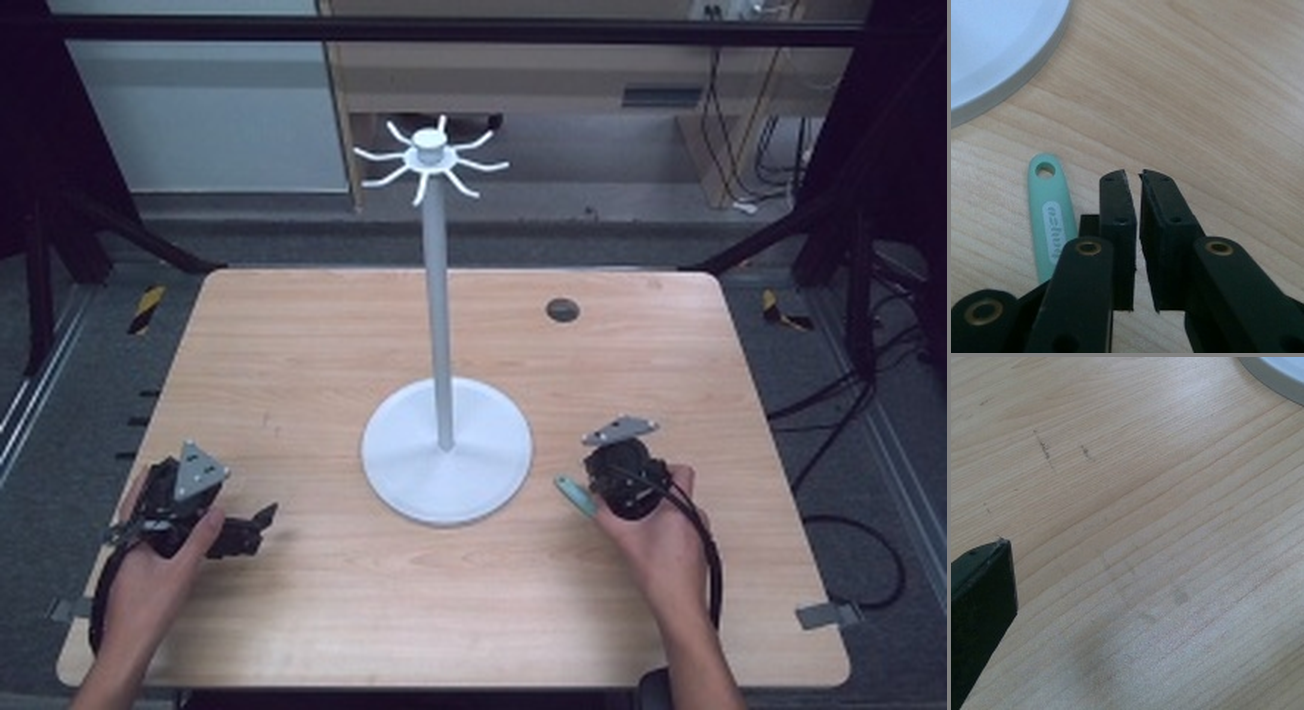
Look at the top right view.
### Is distance camera to the spatula handle @ (x=1050, y=214) smaller than 2.2 inches?
a: Yes
b: No
b

### Depth to the surface at (x=1056, y=153), please.
a: 5.5 inches
b: 10.4 inches
a

### Which one is closer up, the surface at (x=1100, y=259) or the surface at (x=1063, y=171)?
a: the surface at (x=1100, y=259)
b: the surface at (x=1063, y=171)
a

